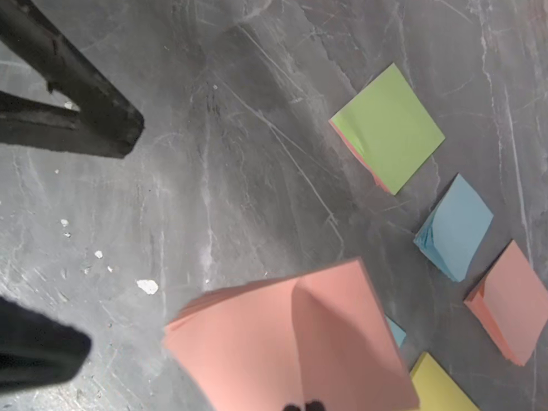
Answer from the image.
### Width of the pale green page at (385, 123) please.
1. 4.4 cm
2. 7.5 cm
2

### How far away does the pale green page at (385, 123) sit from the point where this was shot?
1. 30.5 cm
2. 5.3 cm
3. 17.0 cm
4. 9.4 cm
1

